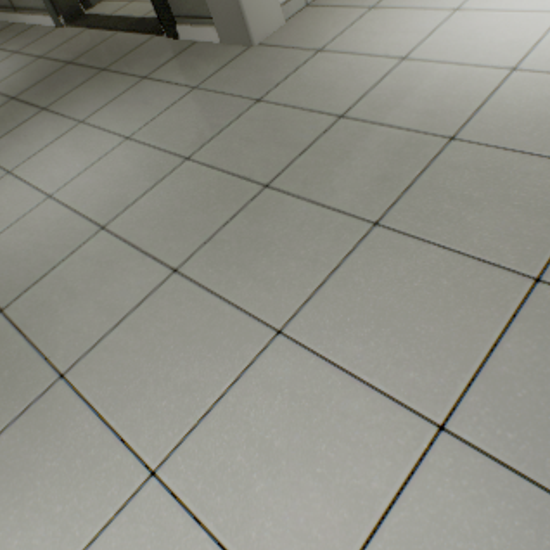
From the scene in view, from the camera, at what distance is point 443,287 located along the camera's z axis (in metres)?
1.62

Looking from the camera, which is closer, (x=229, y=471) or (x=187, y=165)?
(x=229, y=471)

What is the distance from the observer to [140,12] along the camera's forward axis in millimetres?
4183

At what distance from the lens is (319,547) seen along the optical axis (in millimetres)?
1274

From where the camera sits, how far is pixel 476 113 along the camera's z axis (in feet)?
6.93

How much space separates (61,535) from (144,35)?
11.1 feet

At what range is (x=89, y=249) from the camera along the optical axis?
218 cm

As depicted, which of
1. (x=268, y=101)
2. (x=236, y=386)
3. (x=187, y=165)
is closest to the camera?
(x=236, y=386)

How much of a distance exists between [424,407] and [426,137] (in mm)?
1094

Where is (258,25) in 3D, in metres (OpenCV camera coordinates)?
(-0.09, -1.47, 3.06)

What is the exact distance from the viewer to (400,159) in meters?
2.05

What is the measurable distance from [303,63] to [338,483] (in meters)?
2.12

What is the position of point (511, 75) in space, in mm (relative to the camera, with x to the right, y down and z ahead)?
(944, -816, 2220)

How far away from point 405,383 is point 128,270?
1062 mm

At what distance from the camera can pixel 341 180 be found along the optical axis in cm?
205

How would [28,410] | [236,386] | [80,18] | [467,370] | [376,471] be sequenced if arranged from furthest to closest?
1. [80,18]
2. [28,410]
3. [236,386]
4. [467,370]
5. [376,471]

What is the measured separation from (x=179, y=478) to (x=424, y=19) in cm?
244

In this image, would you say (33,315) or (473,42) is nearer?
(33,315)

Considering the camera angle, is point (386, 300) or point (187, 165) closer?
point (386, 300)

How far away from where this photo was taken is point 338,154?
7.11 ft

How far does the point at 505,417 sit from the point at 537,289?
0.38 meters

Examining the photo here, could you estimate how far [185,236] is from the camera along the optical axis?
2.07 metres

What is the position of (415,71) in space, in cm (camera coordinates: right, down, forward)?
(63, -92, 243)
